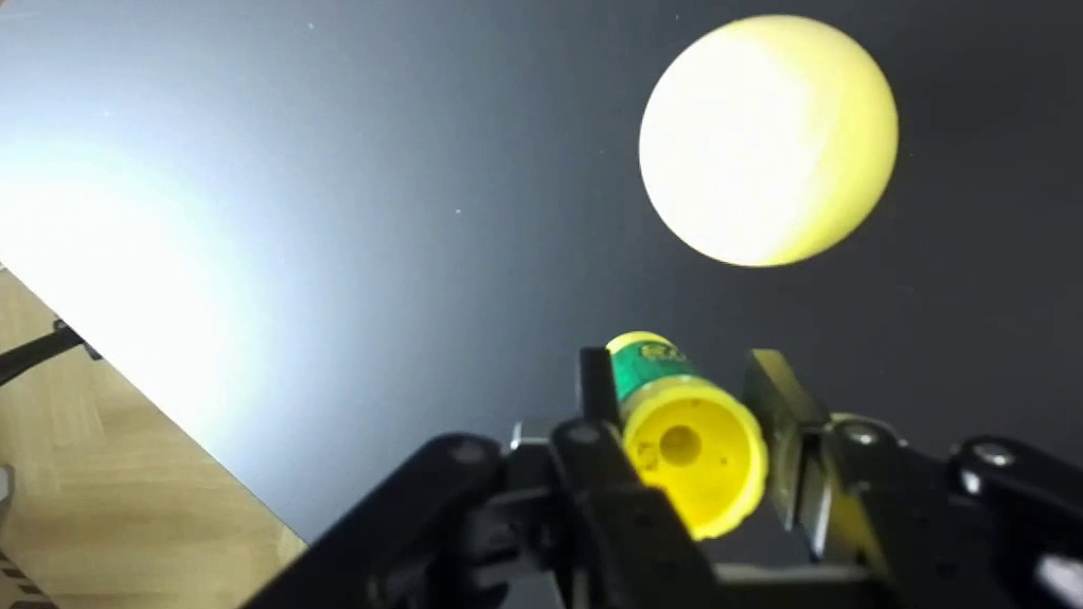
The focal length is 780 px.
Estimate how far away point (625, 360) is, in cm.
18.4
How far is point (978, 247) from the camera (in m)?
0.390
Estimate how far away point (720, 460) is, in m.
0.158
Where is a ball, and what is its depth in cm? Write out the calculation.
Pixel: (768, 128)
Opposite edges: (639, 140), (897, 140)
Size in the image = 897 − 639 = 258 px
True size ≈ 7.2 cm
Distance = focal length × true size / size in the image = 780 × 7.2 / 258 = 21.8 cm
